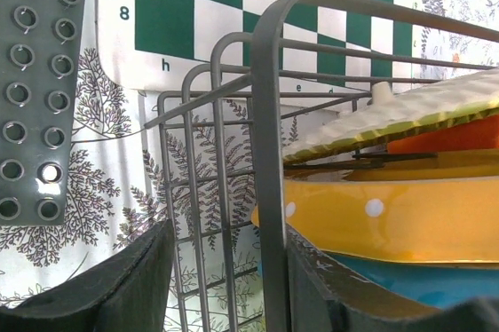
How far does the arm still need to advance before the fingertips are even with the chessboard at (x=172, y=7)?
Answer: 12.8 centimetres.
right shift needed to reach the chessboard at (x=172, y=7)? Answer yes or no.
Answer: No.
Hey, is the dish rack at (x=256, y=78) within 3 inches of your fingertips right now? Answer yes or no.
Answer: Yes.
